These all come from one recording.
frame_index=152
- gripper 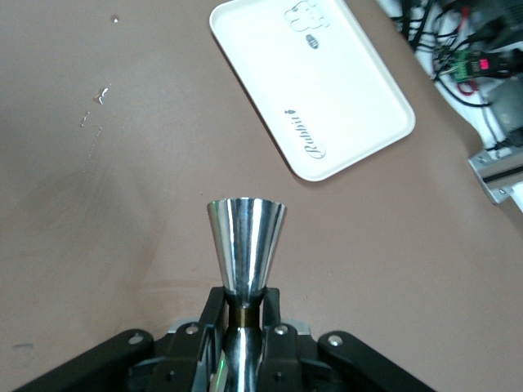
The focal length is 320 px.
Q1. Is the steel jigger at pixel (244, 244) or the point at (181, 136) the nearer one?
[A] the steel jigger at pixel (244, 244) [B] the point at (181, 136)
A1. [A] the steel jigger at pixel (244, 244)

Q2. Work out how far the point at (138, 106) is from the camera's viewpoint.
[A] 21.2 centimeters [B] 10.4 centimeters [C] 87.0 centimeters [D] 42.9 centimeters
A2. [D] 42.9 centimeters

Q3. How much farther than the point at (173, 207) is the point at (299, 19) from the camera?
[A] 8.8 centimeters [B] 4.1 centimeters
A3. [A] 8.8 centimeters

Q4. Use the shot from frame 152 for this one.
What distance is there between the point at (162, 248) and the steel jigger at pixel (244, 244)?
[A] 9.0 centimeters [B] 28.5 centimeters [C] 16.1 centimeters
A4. [B] 28.5 centimeters

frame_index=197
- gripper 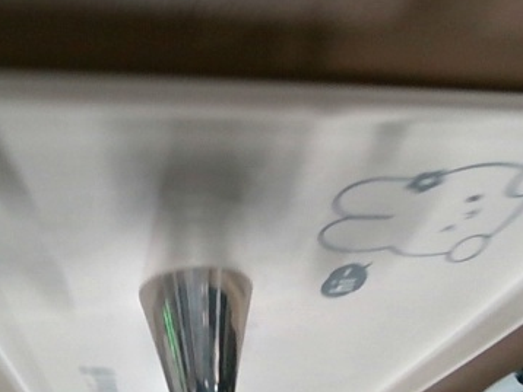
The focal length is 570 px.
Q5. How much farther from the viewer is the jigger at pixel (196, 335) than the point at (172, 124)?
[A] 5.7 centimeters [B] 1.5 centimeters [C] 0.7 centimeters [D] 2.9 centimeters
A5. [A] 5.7 centimeters

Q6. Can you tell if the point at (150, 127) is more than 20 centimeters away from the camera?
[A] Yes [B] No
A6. [B] No

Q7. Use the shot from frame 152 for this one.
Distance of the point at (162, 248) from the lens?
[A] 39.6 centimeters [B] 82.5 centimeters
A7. [A] 39.6 centimeters

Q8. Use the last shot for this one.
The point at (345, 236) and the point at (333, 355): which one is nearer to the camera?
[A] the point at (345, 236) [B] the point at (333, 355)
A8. [A] the point at (345, 236)

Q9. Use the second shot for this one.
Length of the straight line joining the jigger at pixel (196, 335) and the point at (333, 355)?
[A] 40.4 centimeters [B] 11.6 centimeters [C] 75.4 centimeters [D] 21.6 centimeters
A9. [B] 11.6 centimeters

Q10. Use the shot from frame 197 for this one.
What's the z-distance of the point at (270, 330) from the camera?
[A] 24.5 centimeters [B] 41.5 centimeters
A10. [A] 24.5 centimeters

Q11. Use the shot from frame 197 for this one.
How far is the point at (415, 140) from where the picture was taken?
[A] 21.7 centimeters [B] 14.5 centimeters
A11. [B] 14.5 centimeters

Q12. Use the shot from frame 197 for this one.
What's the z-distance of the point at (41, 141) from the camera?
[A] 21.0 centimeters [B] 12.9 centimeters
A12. [B] 12.9 centimeters

